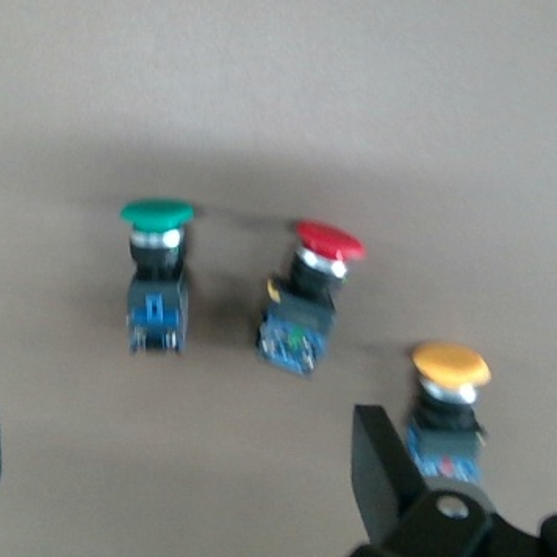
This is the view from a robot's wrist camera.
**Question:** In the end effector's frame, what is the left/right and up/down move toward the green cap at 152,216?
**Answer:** left by 0.9 in, up by 1.3 in

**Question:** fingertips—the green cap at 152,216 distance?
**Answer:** ~6.3 in

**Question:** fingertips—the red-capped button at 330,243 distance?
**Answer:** ~6.8 in

